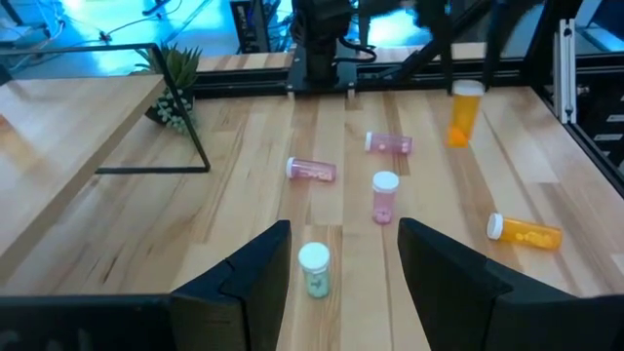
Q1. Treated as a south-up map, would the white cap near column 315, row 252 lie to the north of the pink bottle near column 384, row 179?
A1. Yes.

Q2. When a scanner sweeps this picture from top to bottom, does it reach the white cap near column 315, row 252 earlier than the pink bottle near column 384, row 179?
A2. No.

